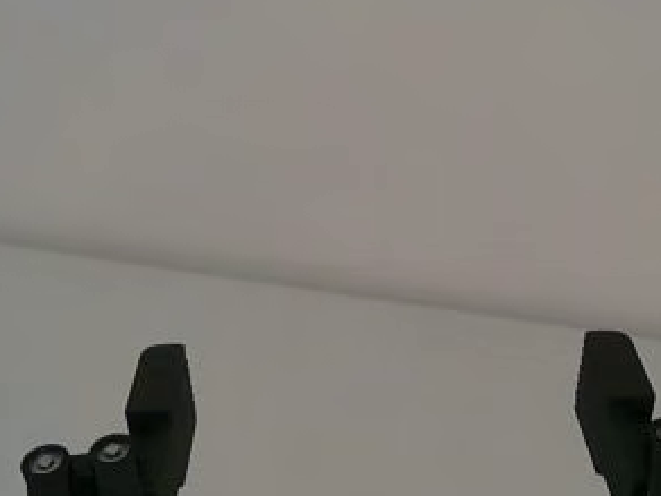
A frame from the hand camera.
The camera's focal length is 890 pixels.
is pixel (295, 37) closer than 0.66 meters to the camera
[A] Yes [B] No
A
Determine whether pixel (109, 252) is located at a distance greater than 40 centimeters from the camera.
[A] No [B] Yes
B
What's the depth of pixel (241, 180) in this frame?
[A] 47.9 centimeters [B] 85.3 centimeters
A
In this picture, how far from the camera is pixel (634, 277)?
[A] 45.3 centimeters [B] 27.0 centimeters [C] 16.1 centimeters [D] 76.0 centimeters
A
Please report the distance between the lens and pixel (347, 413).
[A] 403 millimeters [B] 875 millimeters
A
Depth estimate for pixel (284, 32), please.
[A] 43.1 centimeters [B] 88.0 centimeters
A
